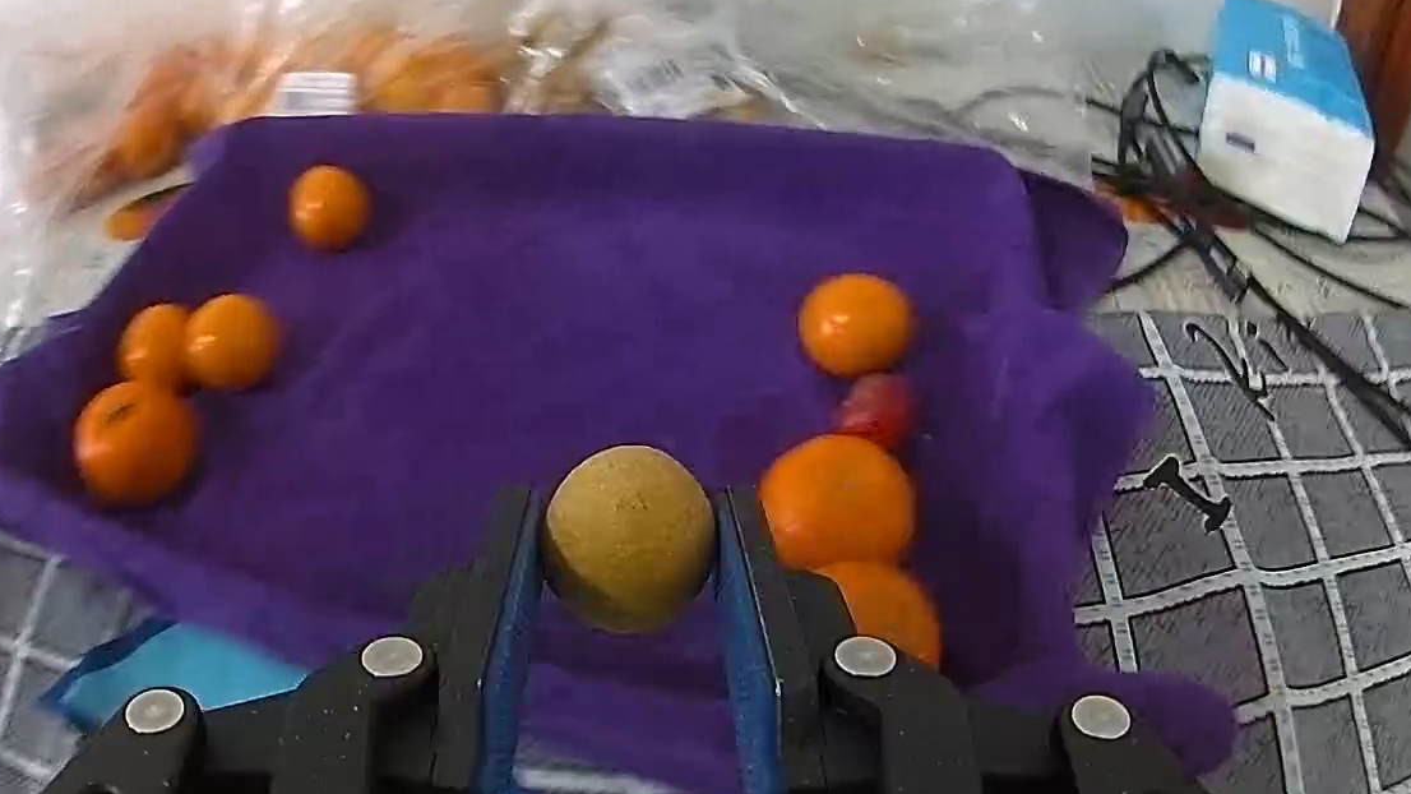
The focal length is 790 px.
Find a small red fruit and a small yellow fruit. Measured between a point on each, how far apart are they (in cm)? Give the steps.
Small red fruit: at (878, 409), depth ≈ 20.6 cm
Small yellow fruit: at (629, 535), depth ≈ 10.5 cm
Difference across the image ≈ 6.8 cm
Depth difference = 20.6 - 10.5 = 10.1 cm
Straight-line distance = sqrt(difference across the image^2 + depth difference^2) = sqrt(6.8^2 + 10.1^2) = 12.2 cm
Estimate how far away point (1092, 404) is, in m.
0.18
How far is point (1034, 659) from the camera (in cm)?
14.0
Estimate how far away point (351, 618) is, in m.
0.16
